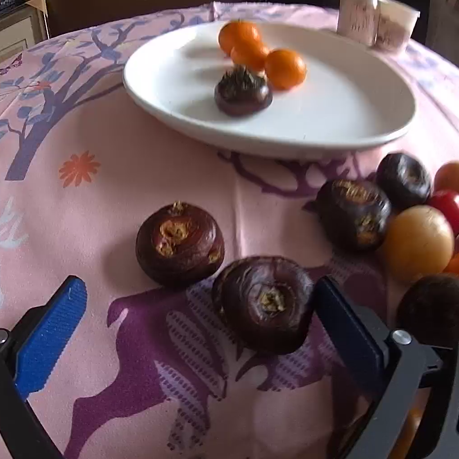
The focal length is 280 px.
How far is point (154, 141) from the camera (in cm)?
19.4
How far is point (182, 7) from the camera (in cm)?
89.2
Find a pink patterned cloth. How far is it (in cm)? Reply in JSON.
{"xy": [38, 184], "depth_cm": 17.7}
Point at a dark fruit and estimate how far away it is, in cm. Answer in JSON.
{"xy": [178, 246], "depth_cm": 11.9}
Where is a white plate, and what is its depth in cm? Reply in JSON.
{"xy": [351, 101], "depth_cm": 21.2}
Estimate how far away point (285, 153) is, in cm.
14.2
